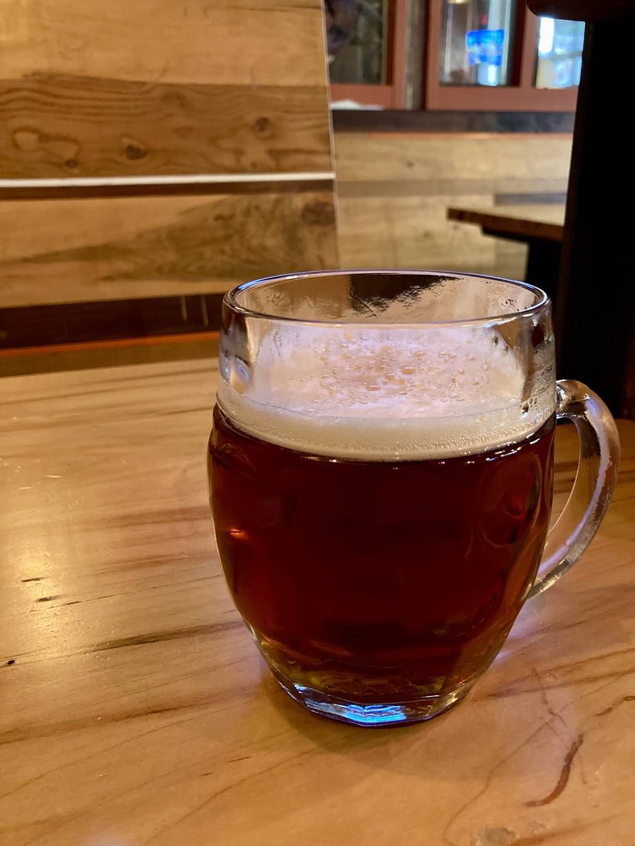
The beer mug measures 12.7 centimeters across.
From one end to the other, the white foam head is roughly 9.2 centimeters.
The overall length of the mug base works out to 5.1 centimeters.
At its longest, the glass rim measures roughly 9.4 centimeters.
